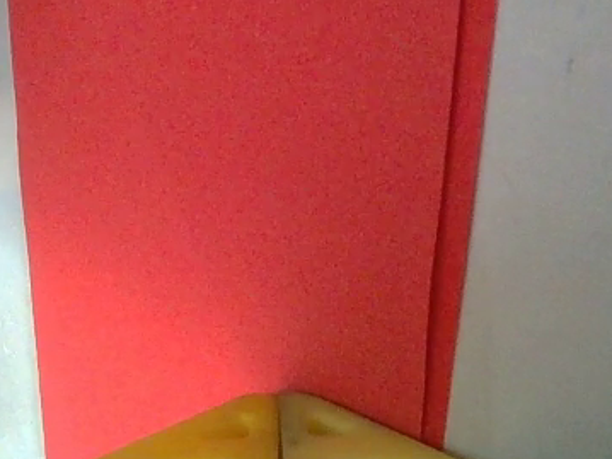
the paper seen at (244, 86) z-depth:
8.4 centimeters.
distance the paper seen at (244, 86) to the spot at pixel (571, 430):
5.3 centimeters.
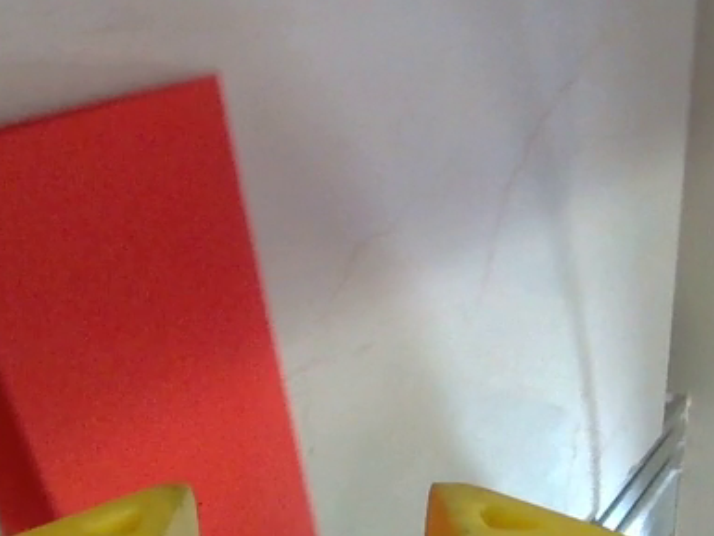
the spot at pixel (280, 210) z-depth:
23.9 centimeters.
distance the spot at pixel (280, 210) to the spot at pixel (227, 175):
3.1 centimeters.
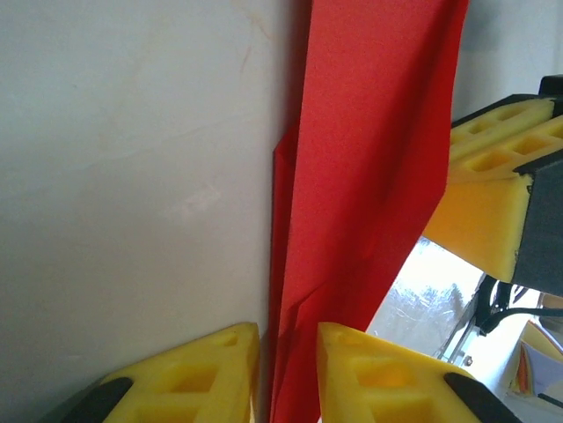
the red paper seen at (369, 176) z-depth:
11.2 centimeters.
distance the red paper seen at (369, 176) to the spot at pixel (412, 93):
3.1 centimeters.
